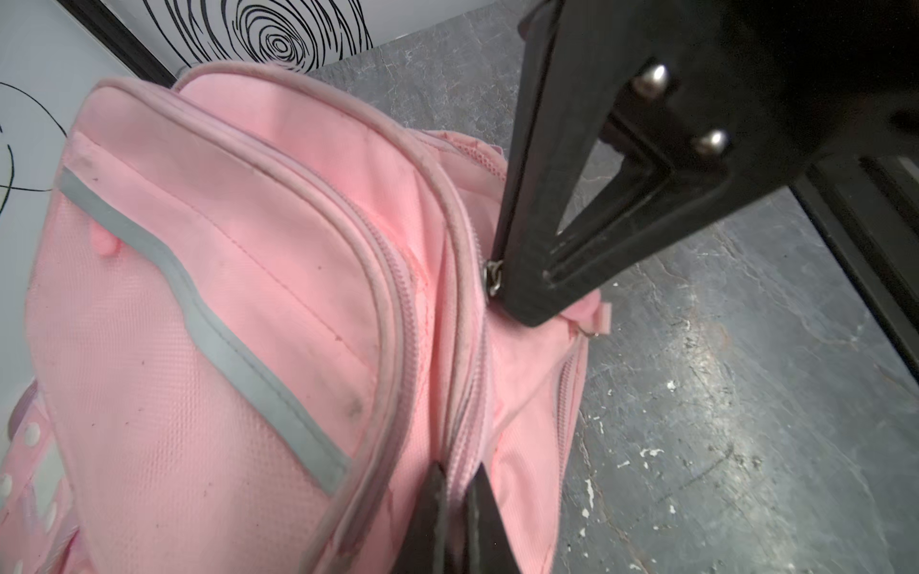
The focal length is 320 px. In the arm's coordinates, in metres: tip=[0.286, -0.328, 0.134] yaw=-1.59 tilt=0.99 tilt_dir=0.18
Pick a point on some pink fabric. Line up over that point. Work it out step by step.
Pink fabric: pixel (260, 188)
Where the gripper would land: (510, 477)
Gap right in the image: about -0.058 m
Gap up in the image: about 0.083 m
Image right, in the arm's axes = (cos(yaw), sin(yaw)) = (cos(-1.59), sin(-1.59)) = (-0.019, -1.000)
Image up, in the arm's axes = (-sin(yaw), cos(yaw)) = (1.000, -0.019)
Move = gap right * image right + gap up * image up = -0.058 * (-0.019, -1.000) + 0.083 * (1.000, -0.019) = (0.084, 0.056) m
New position = tip + move = (0.286, -0.328) + (0.084, 0.056) = (0.370, -0.272) m
Length of the move = sqrt(0.084^2 + 0.056^2) = 0.101 m
Already lined up (within 0.02 m)? 0.101 >= 0.02, so no
